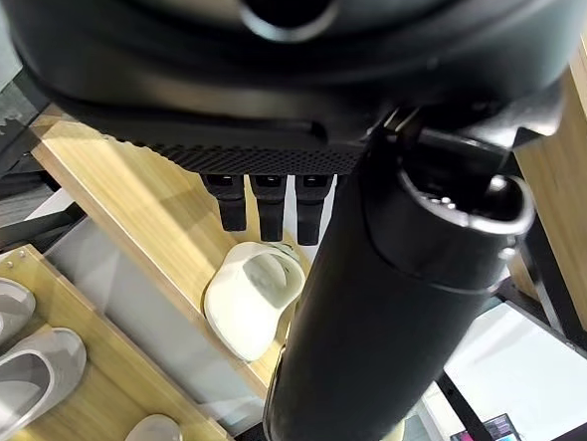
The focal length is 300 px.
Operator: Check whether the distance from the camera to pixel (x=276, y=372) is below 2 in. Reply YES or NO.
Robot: NO.
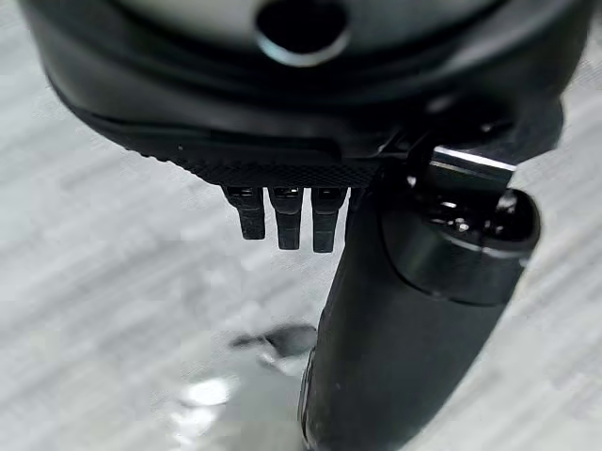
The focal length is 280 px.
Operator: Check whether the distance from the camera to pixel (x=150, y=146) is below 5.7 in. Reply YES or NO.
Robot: YES.
